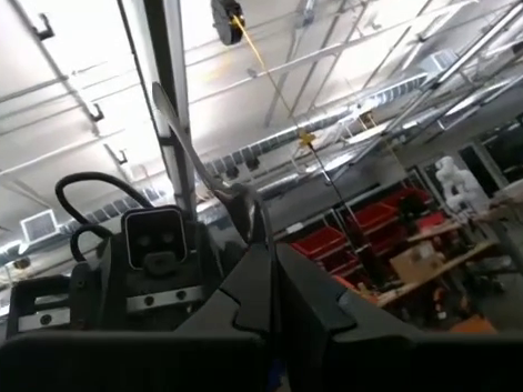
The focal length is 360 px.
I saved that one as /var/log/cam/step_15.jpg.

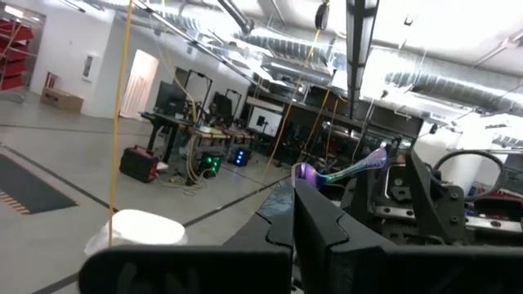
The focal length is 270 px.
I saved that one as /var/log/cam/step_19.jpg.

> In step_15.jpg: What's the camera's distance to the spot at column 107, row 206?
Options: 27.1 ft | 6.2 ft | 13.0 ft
13.0 ft
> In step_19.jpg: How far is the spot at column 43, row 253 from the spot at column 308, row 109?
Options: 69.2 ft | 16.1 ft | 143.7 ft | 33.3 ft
16.1 ft
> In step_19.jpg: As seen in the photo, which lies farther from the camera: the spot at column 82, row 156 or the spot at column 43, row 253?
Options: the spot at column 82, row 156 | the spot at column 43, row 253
the spot at column 82, row 156
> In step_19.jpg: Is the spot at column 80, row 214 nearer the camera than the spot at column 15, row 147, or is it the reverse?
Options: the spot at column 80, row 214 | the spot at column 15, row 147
the spot at column 80, row 214
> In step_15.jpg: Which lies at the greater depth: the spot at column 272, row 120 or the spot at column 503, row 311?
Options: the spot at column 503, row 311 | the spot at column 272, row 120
the spot at column 272, row 120
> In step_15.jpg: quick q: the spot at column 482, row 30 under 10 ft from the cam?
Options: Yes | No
No
